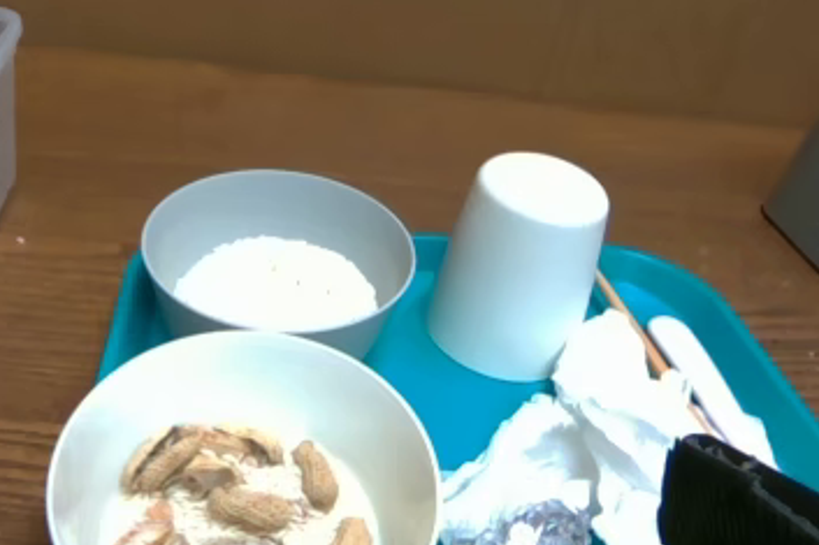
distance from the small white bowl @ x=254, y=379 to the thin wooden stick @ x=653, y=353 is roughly 18.5 centimetres
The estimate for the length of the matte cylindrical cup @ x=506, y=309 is 10.1 centimetres.
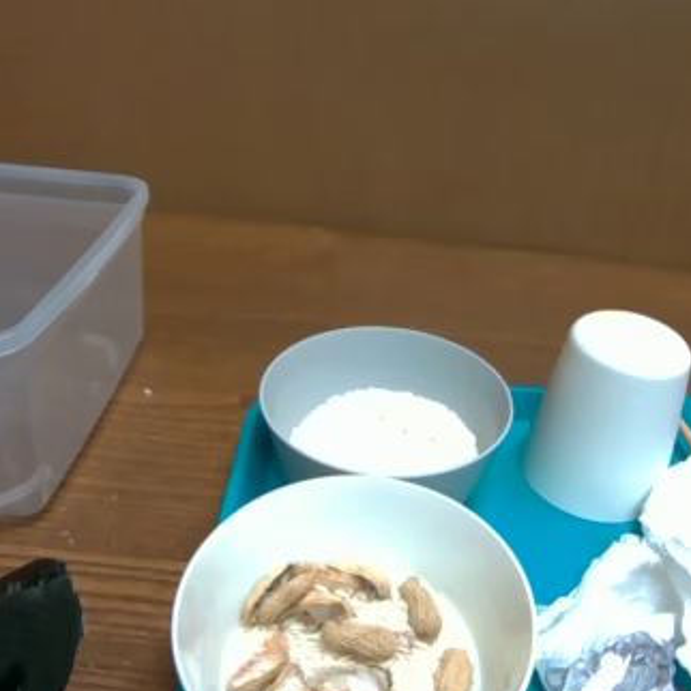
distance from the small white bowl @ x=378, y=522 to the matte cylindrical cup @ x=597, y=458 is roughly 11.0 centimetres
